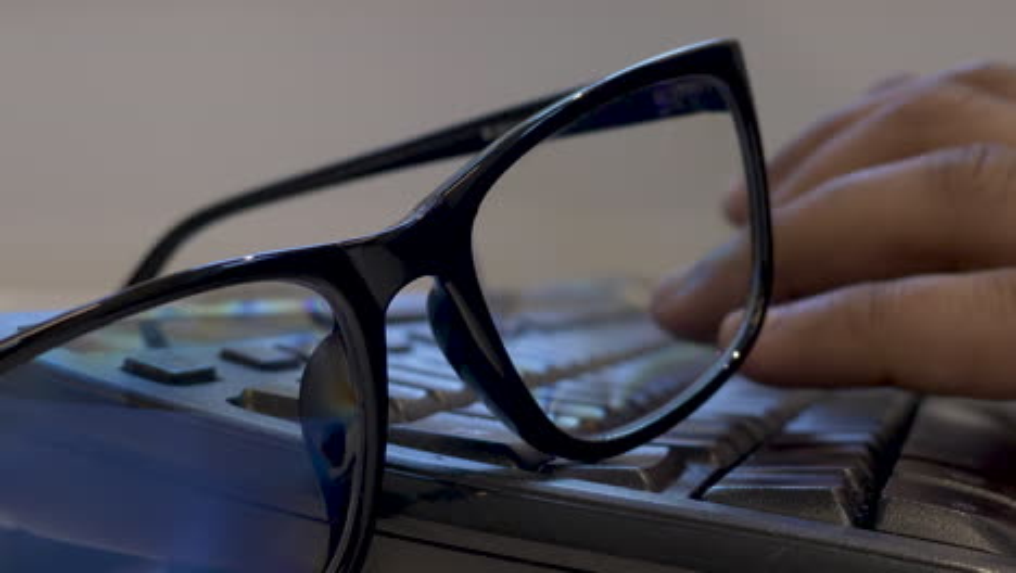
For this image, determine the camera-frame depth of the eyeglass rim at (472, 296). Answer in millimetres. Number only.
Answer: 182
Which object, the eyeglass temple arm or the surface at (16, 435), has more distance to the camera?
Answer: eyeglass temple arm
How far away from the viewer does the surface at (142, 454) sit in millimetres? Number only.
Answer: 172
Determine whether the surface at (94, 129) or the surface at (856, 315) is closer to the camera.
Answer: surface at (856, 315)
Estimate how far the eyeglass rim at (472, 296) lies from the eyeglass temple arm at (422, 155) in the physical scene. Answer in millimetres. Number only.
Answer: 73
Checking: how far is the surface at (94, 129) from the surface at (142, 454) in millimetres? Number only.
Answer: 164
